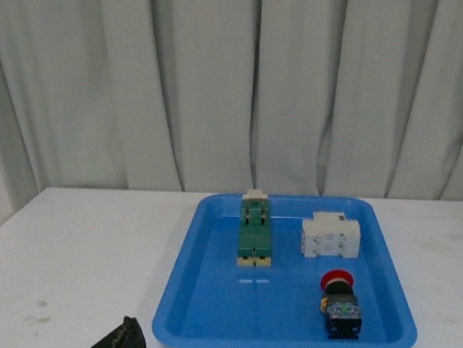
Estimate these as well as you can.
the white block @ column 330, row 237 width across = 0.076 m
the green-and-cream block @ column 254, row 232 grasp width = 0.042 m
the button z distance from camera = 0.458 m
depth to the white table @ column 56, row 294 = 0.520 m
